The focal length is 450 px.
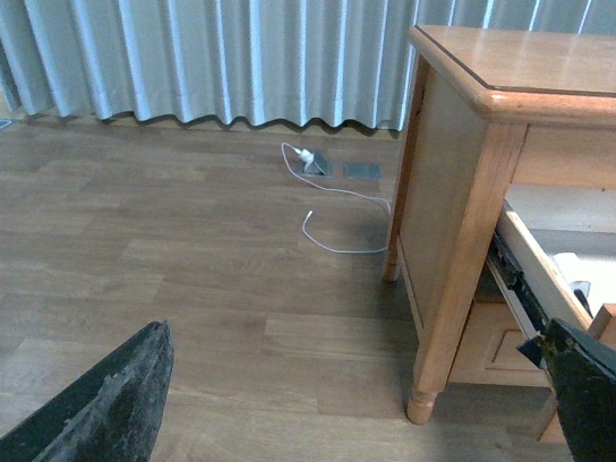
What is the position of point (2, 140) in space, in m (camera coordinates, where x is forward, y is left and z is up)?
(1.623, 1.100, 0.324)

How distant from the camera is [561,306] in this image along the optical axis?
14.27 inches

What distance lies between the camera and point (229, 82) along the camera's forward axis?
1.693 meters

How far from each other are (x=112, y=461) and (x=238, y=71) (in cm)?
173.9

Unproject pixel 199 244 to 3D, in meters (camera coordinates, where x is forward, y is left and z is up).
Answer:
(1.097, 0.263, -0.032)

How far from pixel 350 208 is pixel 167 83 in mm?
925

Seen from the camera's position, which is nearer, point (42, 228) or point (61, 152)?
point (42, 228)

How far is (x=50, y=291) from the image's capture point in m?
0.929

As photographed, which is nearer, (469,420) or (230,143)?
(469,420)

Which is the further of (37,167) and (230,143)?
(230,143)

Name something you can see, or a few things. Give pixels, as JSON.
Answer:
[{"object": "thin white cord", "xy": [309, 214]}]

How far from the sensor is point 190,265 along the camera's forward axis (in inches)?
40.37

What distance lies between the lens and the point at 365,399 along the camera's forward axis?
72.4 cm

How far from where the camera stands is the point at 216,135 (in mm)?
1726

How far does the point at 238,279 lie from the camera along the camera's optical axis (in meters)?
0.988

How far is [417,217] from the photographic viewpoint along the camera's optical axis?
74.6 centimetres

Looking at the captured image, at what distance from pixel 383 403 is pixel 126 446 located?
70.0cm

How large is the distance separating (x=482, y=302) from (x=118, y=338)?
2.113ft
